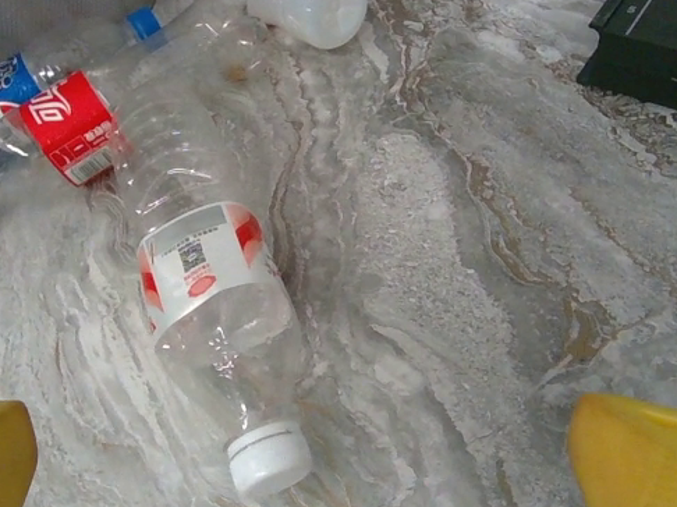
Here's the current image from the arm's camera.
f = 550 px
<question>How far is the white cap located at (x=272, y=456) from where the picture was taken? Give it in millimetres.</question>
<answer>207</answer>
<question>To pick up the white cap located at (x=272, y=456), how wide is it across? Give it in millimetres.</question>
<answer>32</answer>
